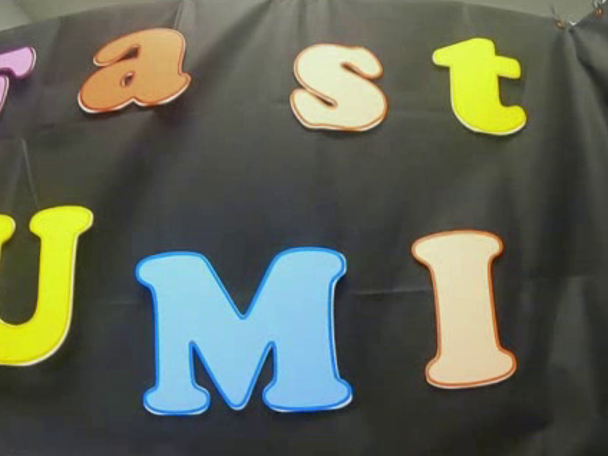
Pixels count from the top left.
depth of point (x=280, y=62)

Around 33.4 in

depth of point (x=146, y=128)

Around 31.0 in

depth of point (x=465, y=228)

Around 30.7 in

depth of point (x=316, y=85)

Around 33.0 in

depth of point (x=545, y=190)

Around 31.2 in

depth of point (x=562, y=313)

Around 28.7 in

